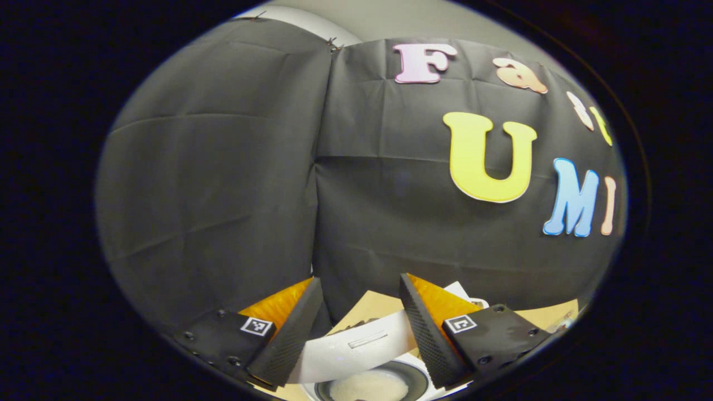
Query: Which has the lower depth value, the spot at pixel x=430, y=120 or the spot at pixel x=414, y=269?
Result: the spot at pixel x=430, y=120
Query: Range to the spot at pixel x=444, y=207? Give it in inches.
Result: around 23.2 inches
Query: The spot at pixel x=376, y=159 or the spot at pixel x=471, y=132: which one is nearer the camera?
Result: the spot at pixel x=471, y=132
